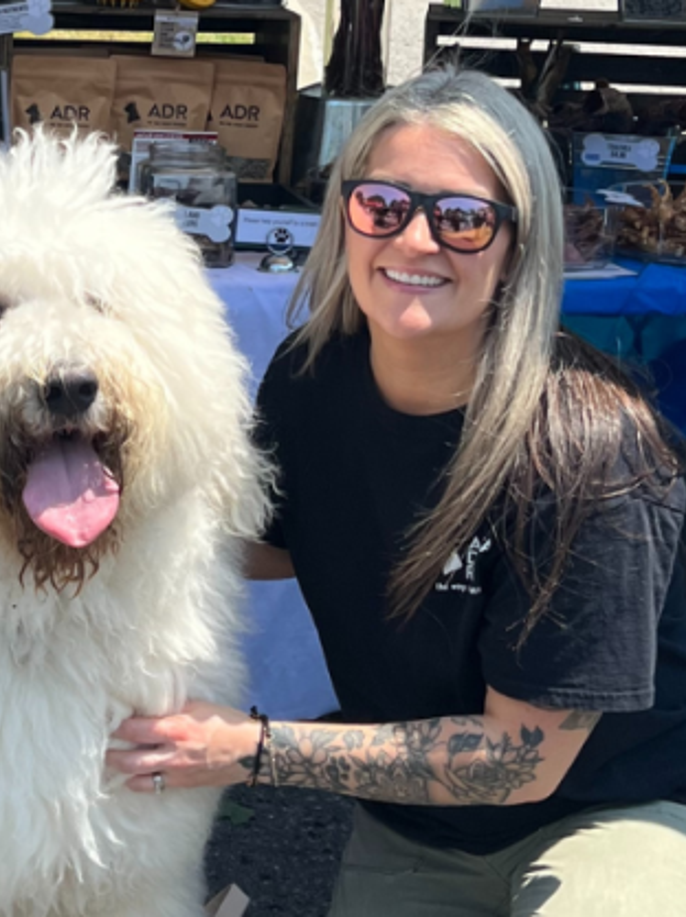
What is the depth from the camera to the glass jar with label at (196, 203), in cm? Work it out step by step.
Edges: (138, 162), (233, 259)
Real size parallel to the image plane ≈ 28.3 cm
Apparent size = √((233 − 138)² + (259 − 162)²) = 136 px
Focal length ≈ 1770 px
Depth = focal length × real size / apparent size = 1770 × 28.3 / 136 = 368.3 cm
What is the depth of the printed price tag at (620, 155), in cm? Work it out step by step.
Edges: (580, 151), (661, 158)
Real size parallel to the image plane ≈ 19.3 cm
Apparent size = √((661 − 580)² + (158 − 151)²) = 81 px
Depth = focal length × real size / apparent size = 1770 × 19.3 / 81 = 421.7 cm
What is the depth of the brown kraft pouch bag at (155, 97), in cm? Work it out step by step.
Edges: (111, 103), (211, 102)
Real size parallel to the image plane ≈ 23.3 cm
Apparent size = √((211 − 111)² + (103 − 102)²) = 100 px
Depth = focal length × real size / apparent size = 1770 × 23.3 / 100 = 412.4 cm
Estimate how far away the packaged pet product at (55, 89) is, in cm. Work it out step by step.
Edges: (9, 94), (113, 94)
Real size parallel to the image plane ≈ 23.7 cm
Apparent size = 113 − 9 = 104 px
Depth = focal length × real size / apparent size = 1770 × 23.7 / 104 = 403.4 cm
